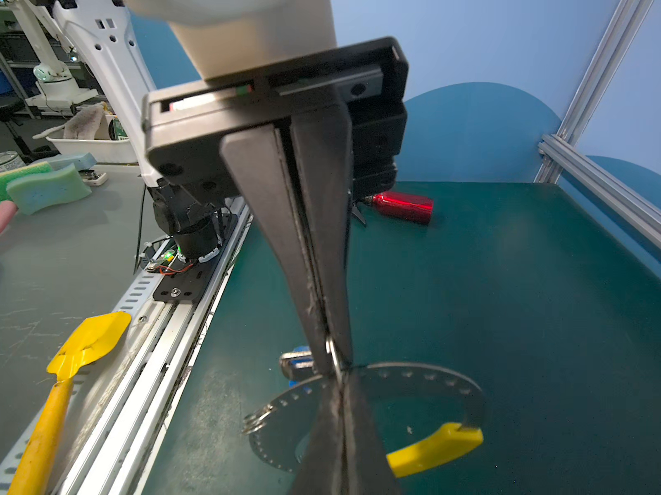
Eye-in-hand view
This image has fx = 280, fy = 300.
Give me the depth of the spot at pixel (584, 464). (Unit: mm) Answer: 288
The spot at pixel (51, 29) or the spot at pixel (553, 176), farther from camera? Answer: spot at pixel (553, 176)
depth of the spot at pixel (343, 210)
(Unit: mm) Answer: 89
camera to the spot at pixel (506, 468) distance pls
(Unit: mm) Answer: 287
